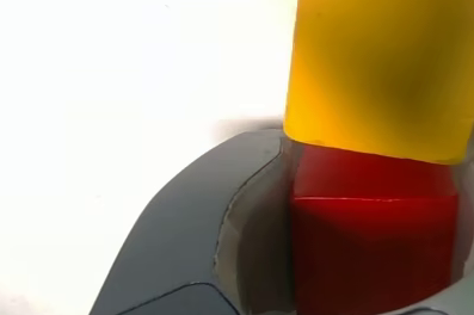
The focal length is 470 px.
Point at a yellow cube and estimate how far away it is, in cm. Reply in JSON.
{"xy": [396, 51], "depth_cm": 9.4}
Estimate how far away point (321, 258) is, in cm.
11.3
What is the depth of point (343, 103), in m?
0.100
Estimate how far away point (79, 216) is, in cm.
17.4
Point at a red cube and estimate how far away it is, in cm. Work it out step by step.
Position in the image: (373, 230)
Endpoints: (291, 231), (456, 231)
Size in the image = 456 − 291 = 165 px
Physical size ≈ 3.8 cm
Depth = focal length × physical size / size in the image = 470 × 3.8 / 165 = 10.8 cm
